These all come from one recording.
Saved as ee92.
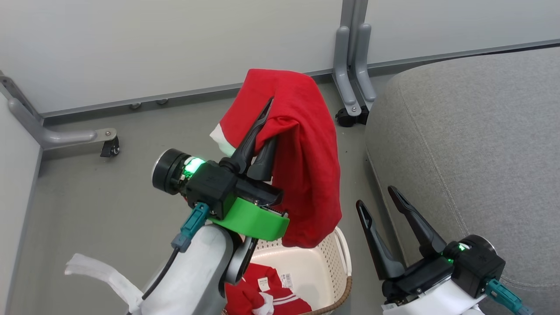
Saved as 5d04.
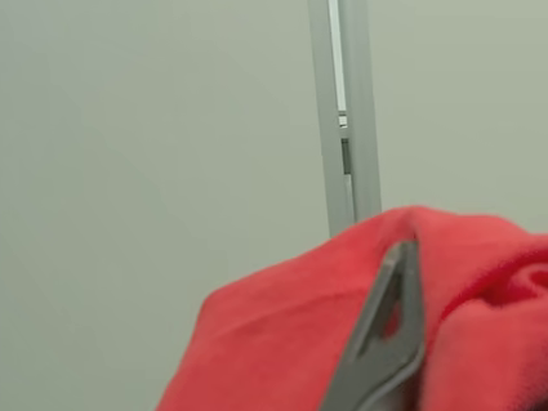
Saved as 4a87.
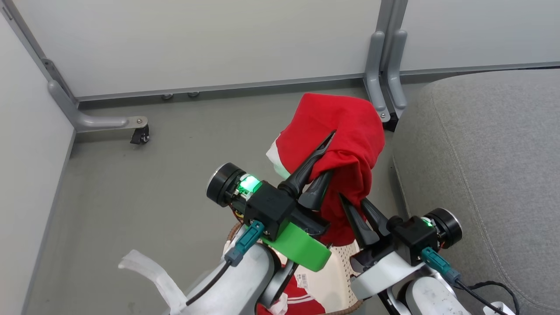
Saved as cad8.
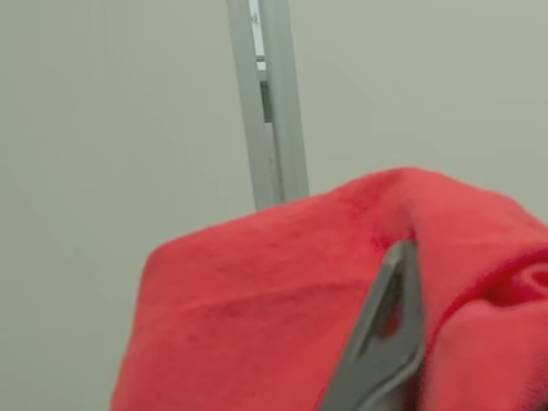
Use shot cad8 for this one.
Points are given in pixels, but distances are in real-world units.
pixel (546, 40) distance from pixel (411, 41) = 0.308 m
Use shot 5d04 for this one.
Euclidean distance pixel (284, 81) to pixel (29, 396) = 0.455 m
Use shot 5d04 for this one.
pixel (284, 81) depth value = 0.814 m
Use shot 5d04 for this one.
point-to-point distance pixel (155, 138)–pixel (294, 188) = 0.178 m
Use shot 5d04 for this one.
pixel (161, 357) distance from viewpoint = 0.755 m
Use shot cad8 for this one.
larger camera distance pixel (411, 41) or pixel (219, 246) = pixel (411, 41)
